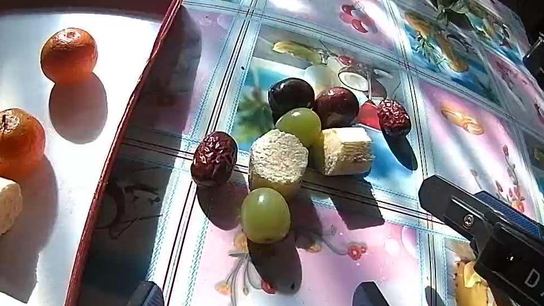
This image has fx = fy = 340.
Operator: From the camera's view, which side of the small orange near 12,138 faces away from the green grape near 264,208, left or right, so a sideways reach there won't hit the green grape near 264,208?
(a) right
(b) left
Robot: (b) left
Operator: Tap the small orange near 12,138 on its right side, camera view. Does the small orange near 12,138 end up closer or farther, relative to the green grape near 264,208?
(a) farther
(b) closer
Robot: (a) farther
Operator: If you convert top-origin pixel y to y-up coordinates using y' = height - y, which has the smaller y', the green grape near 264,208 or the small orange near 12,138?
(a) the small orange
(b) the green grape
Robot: (b) the green grape
